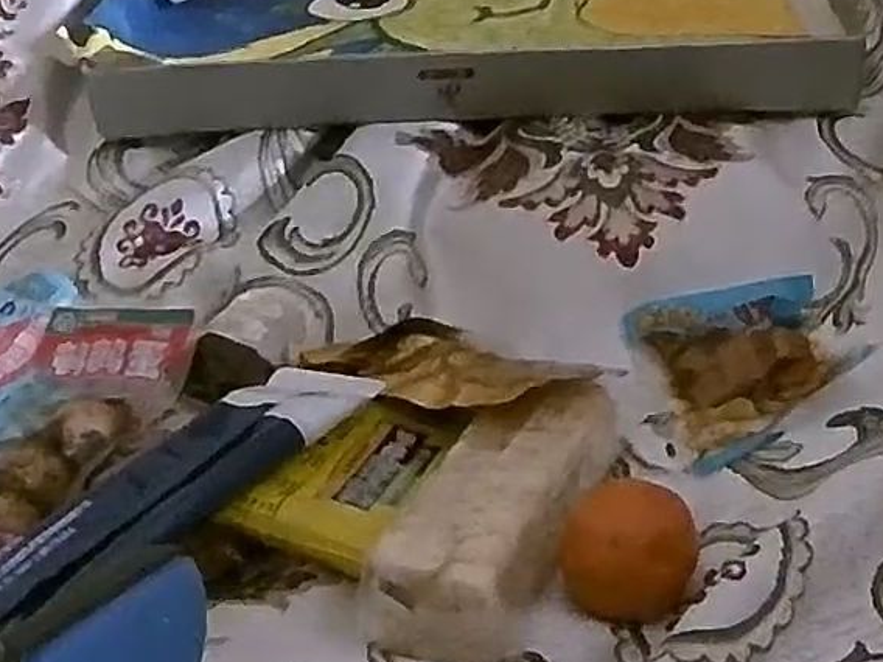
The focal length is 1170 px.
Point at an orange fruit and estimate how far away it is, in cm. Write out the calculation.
Position in the image: (631, 535)
Opposite edges: (615, 622), (643, 482)
Size in pixels = √((643 - 615)² + (622 - 482)²) = 143 px
Physical size ≈ 3.8 cm
Depth = focal length · physical size / size in pixels = 1170 · 3.8 / 143 = 31.1 cm
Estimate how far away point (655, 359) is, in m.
0.420
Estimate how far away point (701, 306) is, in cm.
43.3
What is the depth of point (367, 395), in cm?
35.6
